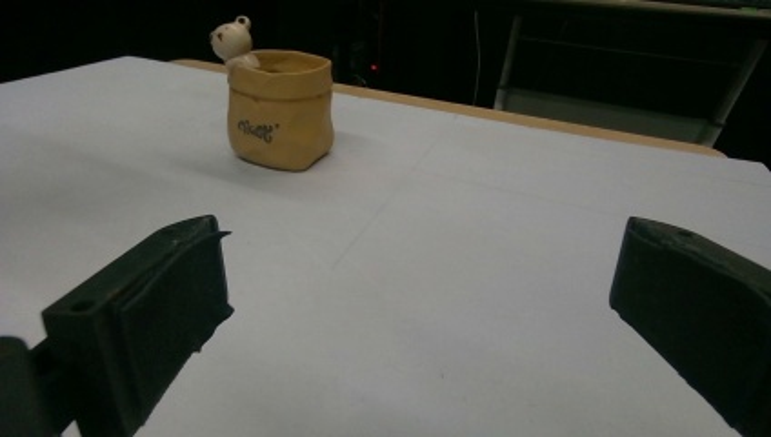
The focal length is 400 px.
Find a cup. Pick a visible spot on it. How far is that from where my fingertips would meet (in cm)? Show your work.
Where the fingertips would meet: at (415, 241), depth ≈ 11.2 cm
Cup: at (277, 110), depth ≈ 28.3 cm
Ahead = object depth - fingertip depth = 28.3 - 11.2 = 17.1 cm
Right of the fingertips ≈ -8.6 cm
Down from the fingertips ≈ -8.4 cm
Distance = sqrt(ahead^2 + right^2 + down^2) = sqrt(17.1^2 + (-8.6)^2 + (-8.4)^2) = 20.9 cm
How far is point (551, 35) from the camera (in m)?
1.486
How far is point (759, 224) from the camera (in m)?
0.274
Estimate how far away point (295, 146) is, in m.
0.300
